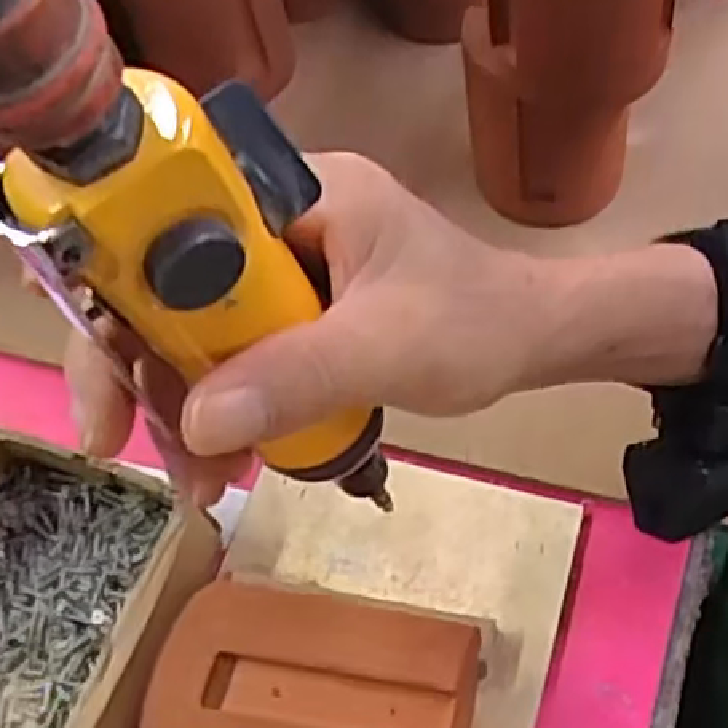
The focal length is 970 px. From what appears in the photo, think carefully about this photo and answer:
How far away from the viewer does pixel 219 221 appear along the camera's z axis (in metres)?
0.193

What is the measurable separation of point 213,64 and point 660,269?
33.3cm

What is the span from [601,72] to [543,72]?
24 millimetres

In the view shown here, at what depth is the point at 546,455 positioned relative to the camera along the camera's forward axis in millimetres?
420

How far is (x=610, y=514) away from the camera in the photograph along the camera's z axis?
42.7 cm

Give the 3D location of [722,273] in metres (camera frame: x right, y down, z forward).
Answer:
(0.119, -0.030, 0.308)

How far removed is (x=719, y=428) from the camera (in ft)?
1.014

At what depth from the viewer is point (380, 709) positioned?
1.068 feet

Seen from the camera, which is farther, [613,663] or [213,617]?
[613,663]

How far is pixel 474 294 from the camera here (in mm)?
250

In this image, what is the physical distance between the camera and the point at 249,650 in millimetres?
336

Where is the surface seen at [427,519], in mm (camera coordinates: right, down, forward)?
(30, 69, 431)

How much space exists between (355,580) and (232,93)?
0.263 m

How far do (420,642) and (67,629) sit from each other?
0.172 metres

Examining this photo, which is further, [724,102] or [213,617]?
[724,102]

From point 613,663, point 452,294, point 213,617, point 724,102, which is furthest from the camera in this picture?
point 724,102

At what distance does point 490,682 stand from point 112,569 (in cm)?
16.5

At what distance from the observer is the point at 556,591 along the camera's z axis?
0.409 metres

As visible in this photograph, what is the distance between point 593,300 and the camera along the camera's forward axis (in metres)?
0.282

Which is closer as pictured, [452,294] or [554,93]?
[452,294]

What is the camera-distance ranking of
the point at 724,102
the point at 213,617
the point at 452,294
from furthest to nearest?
the point at 724,102, the point at 213,617, the point at 452,294

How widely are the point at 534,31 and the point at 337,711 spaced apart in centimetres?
25.8

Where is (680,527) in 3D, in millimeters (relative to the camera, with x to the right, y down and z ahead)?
(106, 55, 314)
